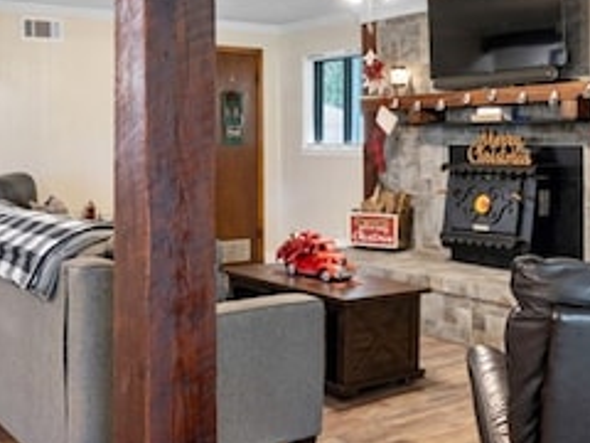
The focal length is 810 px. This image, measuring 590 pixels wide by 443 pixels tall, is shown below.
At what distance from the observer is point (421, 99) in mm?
5718

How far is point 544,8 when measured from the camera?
16.0ft

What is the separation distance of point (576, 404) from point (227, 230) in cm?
624

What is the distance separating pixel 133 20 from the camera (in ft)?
6.72

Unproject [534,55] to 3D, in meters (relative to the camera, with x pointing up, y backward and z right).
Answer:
(1.04, -4.99, 1.49)

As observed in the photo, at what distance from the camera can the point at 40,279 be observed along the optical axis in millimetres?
2841

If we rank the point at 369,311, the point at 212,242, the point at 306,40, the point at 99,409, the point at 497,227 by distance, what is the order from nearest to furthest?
the point at 212,242
the point at 99,409
the point at 369,311
the point at 497,227
the point at 306,40

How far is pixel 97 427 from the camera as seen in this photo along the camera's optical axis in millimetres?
2731

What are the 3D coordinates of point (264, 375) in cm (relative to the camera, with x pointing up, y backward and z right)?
(-56, -312, -12)

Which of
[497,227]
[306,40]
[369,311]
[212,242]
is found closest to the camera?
[212,242]

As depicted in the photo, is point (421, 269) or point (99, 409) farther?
point (421, 269)

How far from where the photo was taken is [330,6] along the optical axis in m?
6.49

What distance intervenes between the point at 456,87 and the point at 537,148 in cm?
70

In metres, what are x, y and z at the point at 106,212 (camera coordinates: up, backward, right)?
(0.09, -6.77, -1.57)

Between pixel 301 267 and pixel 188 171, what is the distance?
2184 millimetres

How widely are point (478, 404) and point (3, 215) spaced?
7.74 ft

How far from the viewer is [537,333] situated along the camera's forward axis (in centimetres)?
161

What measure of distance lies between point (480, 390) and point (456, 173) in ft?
12.1

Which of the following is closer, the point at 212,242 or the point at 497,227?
the point at 212,242

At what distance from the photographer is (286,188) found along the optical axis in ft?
25.4

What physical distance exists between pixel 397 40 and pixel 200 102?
442cm

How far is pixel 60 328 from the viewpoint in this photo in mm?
2779

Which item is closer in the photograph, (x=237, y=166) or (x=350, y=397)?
(x=350, y=397)
